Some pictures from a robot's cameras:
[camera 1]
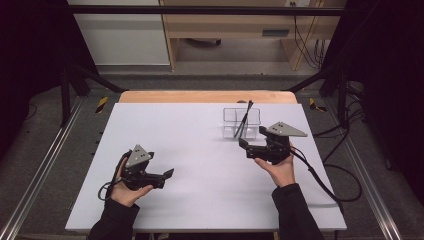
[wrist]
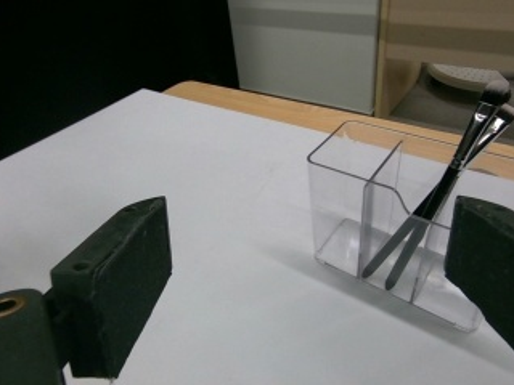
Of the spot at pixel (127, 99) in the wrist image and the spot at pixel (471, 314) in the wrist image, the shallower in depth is the spot at pixel (471, 314) in the wrist image.
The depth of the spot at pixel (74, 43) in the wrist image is 127.6cm.
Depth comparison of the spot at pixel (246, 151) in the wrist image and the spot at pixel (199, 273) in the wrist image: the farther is the spot at pixel (246, 151) in the wrist image.
